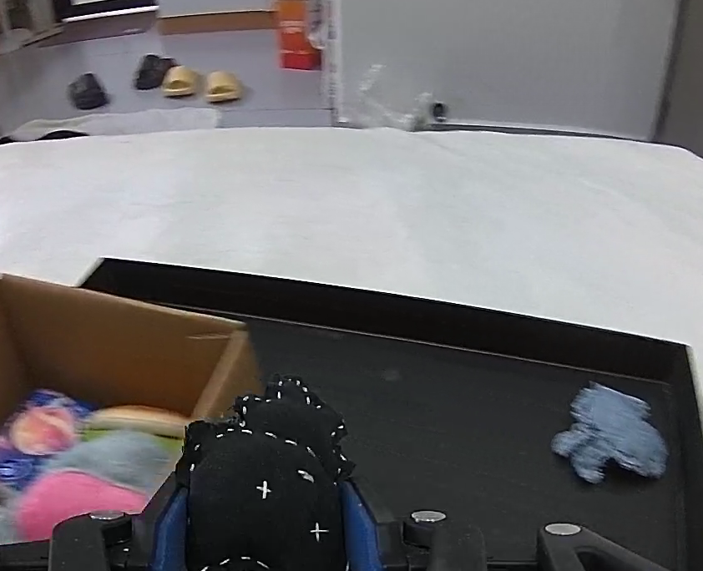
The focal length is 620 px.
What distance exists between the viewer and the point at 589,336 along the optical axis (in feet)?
1.18

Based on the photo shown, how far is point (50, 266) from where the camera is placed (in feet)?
1.55

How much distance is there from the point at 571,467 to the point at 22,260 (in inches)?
17.67

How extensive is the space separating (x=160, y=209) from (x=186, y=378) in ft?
0.95

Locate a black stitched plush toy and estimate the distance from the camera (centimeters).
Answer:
(265, 498), 11.6 centimeters

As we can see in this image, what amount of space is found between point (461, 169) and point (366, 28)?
3.271 feet

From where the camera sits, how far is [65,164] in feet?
2.01

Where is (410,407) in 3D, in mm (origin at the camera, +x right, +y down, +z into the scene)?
(34, 69, 349)

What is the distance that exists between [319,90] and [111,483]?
6.070 ft

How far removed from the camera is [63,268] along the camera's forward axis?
0.47 meters

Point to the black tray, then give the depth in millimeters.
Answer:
(462, 390), 360 millimeters

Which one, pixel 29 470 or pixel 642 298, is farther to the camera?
pixel 642 298

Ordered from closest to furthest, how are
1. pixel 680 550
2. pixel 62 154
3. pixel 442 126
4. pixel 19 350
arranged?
pixel 680 550, pixel 19 350, pixel 62 154, pixel 442 126

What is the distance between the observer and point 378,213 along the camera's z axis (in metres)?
0.53

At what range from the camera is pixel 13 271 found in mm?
466

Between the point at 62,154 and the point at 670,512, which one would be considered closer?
the point at 670,512

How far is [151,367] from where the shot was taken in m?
0.29

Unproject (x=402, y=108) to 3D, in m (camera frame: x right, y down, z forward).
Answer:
(0.132, -0.442, 1.510)

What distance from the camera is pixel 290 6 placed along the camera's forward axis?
6.435 ft

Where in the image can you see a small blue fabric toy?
[611, 435]
